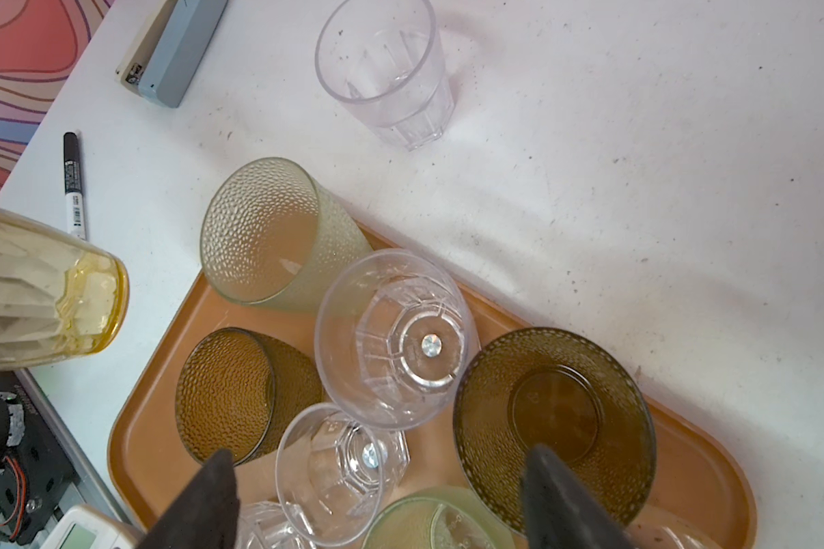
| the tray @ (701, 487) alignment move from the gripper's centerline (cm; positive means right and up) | (17.2, -13.7) |
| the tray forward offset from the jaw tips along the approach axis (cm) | 8.7 |
